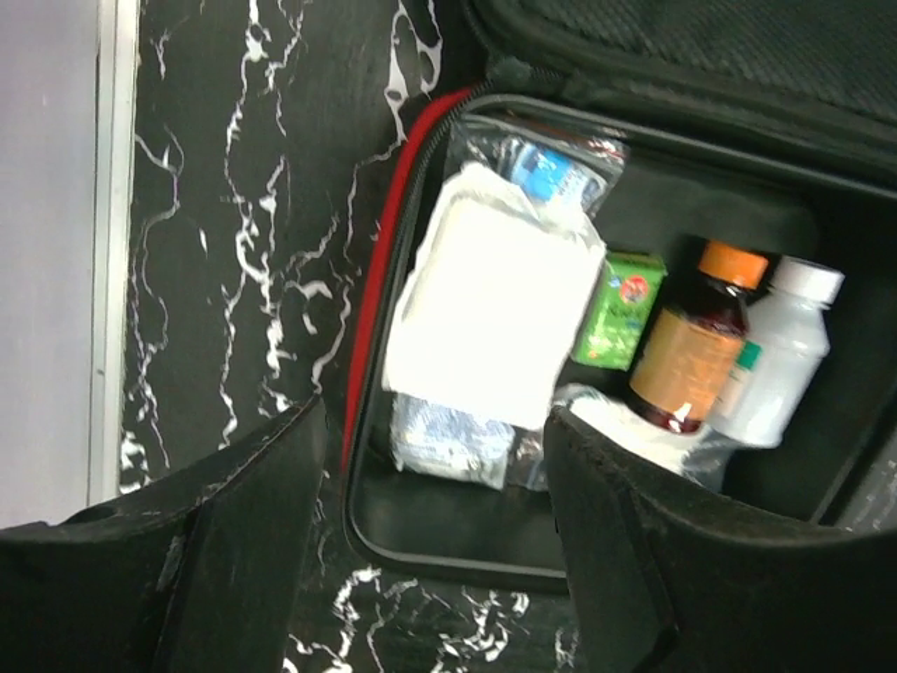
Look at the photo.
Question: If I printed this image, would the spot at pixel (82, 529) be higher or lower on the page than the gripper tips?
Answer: Lower

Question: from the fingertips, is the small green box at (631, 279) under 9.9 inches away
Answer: Yes

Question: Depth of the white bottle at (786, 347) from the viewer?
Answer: 11.1 inches

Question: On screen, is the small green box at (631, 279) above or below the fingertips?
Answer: Above

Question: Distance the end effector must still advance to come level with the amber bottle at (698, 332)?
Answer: 3.9 inches

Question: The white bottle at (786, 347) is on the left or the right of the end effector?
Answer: Right

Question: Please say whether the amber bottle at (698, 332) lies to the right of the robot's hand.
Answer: Yes

